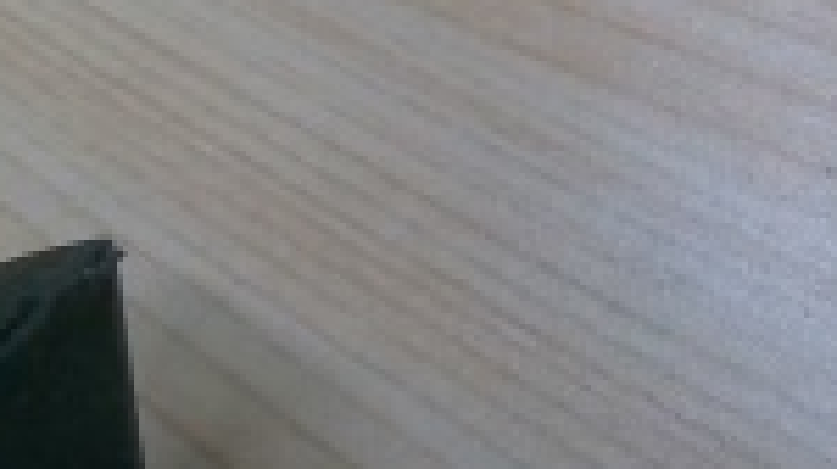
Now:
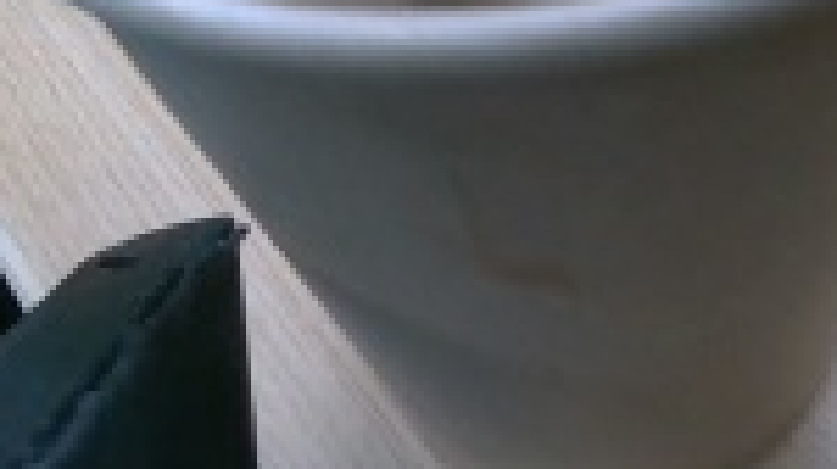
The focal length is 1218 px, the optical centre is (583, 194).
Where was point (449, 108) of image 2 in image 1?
out of view
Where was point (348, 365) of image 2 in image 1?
out of view
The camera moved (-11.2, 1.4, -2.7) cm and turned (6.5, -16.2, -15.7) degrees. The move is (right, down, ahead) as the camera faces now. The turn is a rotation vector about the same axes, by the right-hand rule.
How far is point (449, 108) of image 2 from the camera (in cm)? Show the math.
In image 1: out of view, so can't triangulate
Depth by eye ~ 6.0 cm
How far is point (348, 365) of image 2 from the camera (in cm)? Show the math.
In image 1: out of view, so can't triangulate
Depth by eye ~ 13.9 cm
